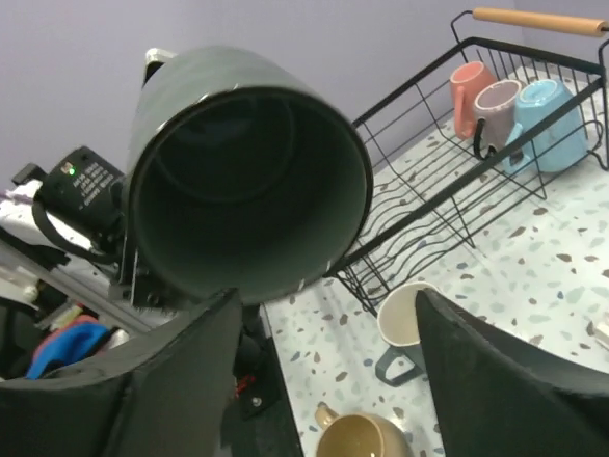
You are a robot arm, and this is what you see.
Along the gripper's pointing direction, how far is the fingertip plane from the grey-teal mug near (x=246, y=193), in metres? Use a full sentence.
The gripper's remaining advance to be level with the grey-teal mug near (x=246, y=193) is 0.080 m.
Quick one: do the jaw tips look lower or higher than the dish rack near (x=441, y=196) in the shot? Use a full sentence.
The jaw tips are lower in the shot.
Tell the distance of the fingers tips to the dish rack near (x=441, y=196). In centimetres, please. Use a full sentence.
The Euclidean distance from the gripper fingertips to the dish rack near (x=441, y=196) is 37.7 cm.
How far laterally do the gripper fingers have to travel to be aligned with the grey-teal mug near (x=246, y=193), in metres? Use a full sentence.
The left/right gap between the gripper fingers and the grey-teal mug near (x=246, y=193) measures 0.043 m left.
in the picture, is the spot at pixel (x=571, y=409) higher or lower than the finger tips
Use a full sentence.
In the picture, the spot at pixel (x=571, y=409) appears lower than the finger tips.
